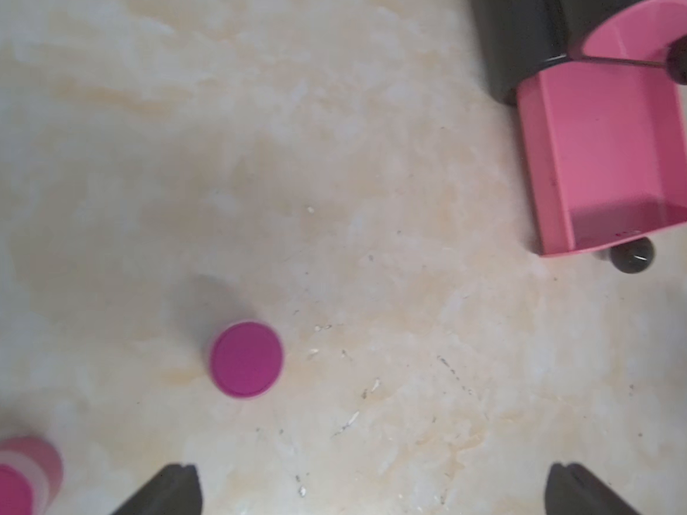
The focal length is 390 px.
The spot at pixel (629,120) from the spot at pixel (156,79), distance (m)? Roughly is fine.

~0.37 m

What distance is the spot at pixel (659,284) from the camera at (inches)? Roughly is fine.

~13 in

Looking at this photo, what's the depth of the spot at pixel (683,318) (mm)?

~349 mm

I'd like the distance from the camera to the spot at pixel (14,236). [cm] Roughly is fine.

~17 cm

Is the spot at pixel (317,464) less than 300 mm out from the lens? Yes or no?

Yes

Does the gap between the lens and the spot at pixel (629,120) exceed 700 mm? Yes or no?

No

